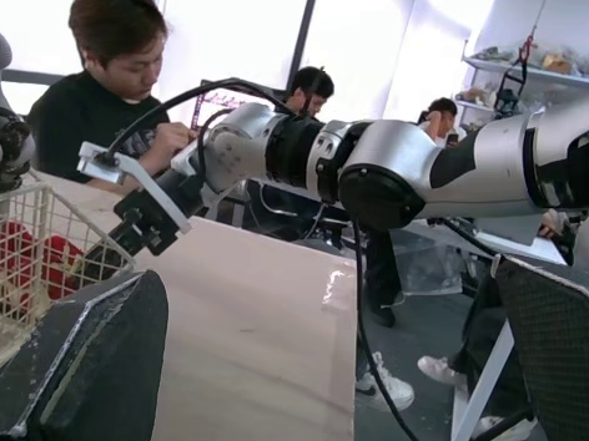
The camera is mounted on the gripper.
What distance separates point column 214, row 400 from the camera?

~36.8 centimeters

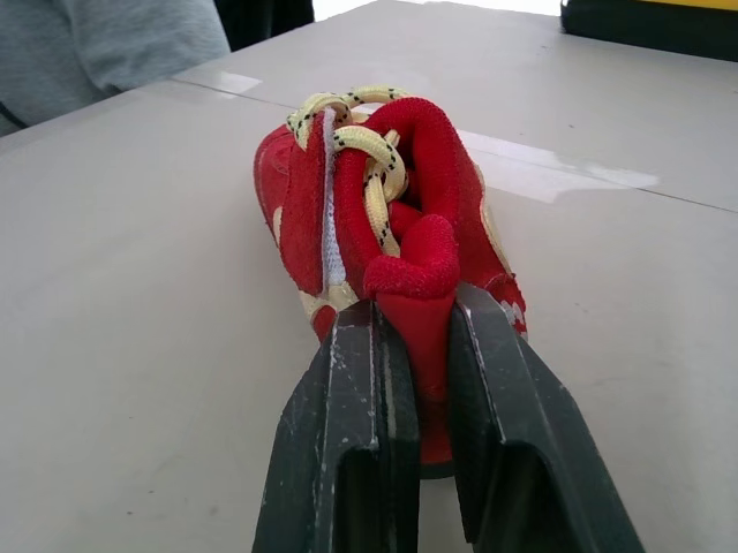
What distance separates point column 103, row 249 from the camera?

~18.6 centimeters

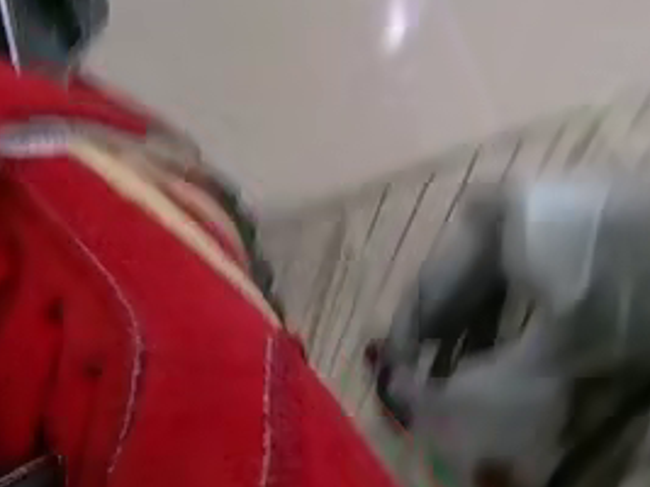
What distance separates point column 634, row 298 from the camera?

~20.9 centimeters

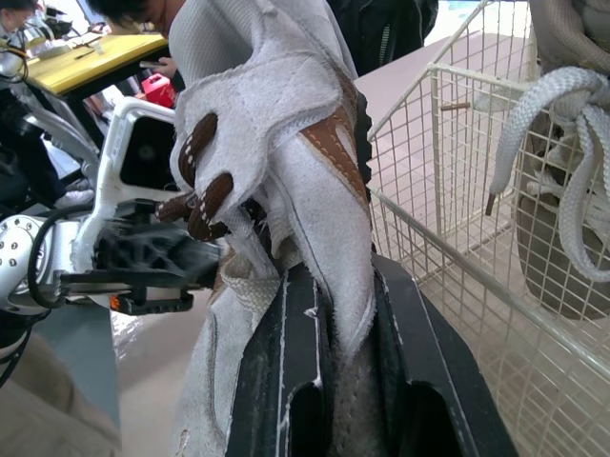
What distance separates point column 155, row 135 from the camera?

~20.5 centimeters

